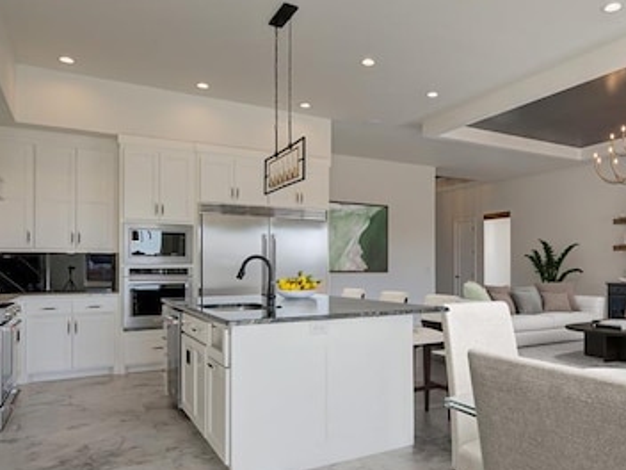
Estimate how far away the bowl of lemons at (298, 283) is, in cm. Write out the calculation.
Edge pixels: (276, 285), (321, 283)
Actual size ≈ 34.6 cm
Size in pixels = sqrt((321 - 276)^2 + (285 - 283)^2) = 45 px
Focal length ≈ 510 px
Depth = focal length * actual size / size in pixels = 510 * 34.6 / 45 = 392.1 cm
